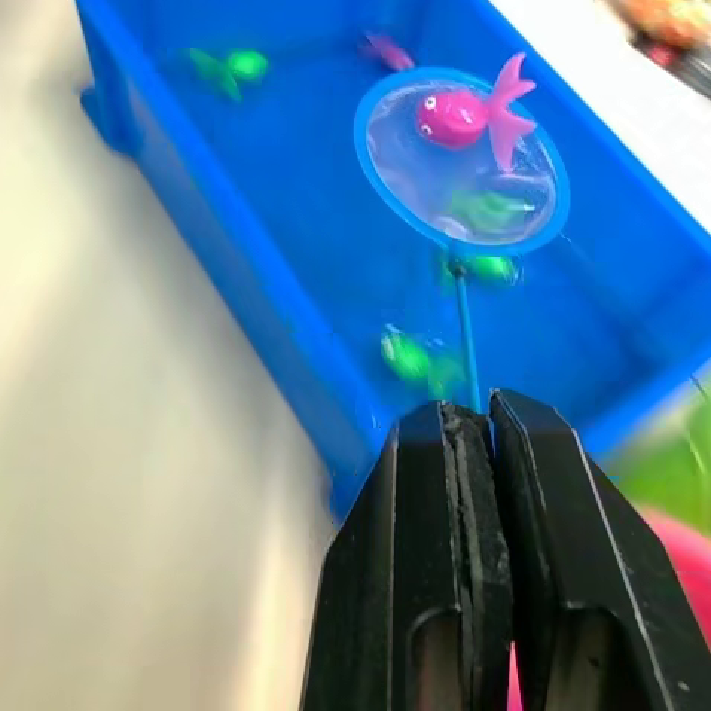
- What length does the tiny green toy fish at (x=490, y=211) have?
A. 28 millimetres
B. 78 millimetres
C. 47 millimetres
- A.
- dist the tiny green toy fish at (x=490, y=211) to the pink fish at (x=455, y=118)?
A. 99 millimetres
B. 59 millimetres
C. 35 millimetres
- C.
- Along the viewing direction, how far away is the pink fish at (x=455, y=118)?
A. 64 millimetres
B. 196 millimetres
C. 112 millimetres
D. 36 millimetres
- B.
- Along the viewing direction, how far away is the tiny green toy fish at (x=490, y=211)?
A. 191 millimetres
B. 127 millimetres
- A.
